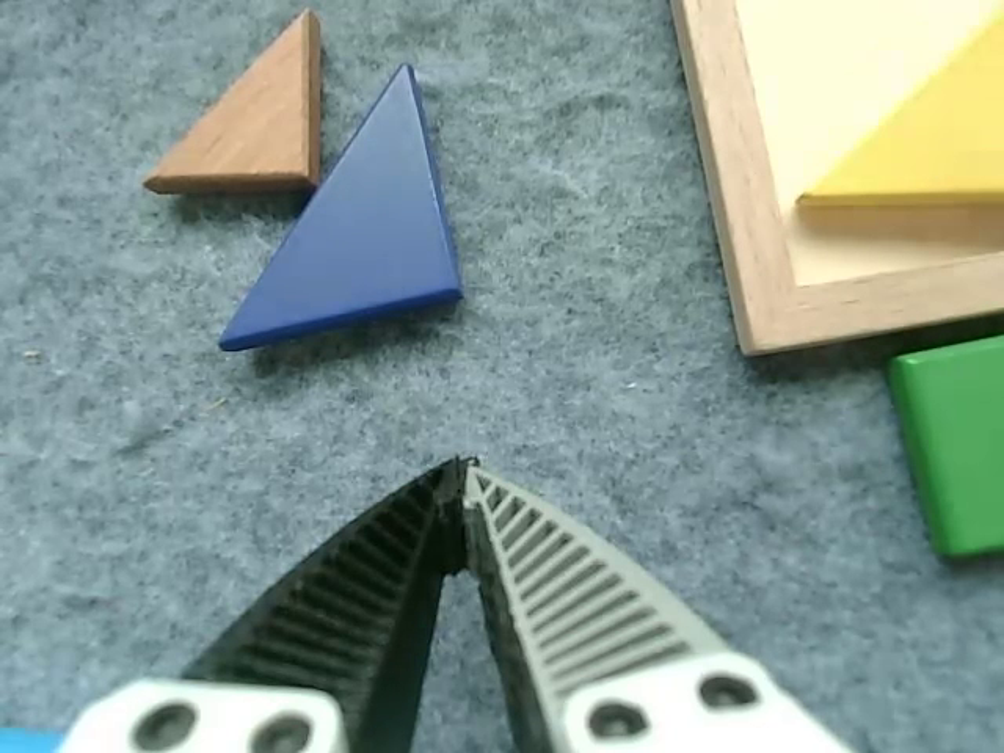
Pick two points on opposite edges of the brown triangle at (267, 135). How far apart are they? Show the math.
Physical size ≈ 2.5 cm
Opposite edges: (224, 94), (317, 183)
Size in the image = √((317 − 224)² + (183 − 94)²) = 129 px
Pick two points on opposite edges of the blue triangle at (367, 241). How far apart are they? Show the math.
Physical size ≈ 3.4 cm
Opposite edges: (308, 202), (455, 300)
Size in the image = √((455 − 308)² + (300 − 202)²) = 177 px
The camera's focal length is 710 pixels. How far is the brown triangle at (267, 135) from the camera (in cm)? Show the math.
Depth = focal length × physical size ÷ size in the image = 710 × 2.5 ÷ 129 = 13.8 cm
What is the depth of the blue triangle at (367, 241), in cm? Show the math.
Depth = focal length × physical size ÷ size in the image = 710 × 3.4 ÷ 177 = 13.6 cm
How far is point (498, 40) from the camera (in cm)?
14.4
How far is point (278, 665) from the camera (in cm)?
8.2
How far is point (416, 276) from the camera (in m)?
0.13
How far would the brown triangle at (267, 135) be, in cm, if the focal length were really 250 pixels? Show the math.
Depth = focal length × physical size ÷ size in the image = 250 × 2.5 ÷ 129 = 4.8 cm
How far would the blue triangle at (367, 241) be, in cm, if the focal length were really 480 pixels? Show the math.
Depth = focal length × physical size ÷ size in the image = 480 × 3.4 ÷ 177 = 9.2 cm
